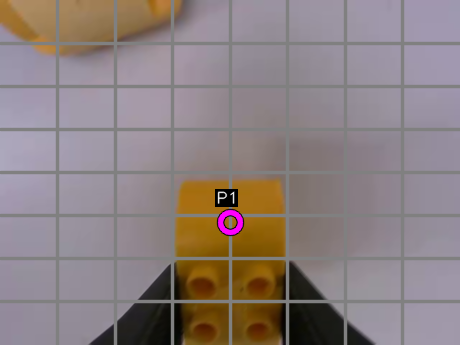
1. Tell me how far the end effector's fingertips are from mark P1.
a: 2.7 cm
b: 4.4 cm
a
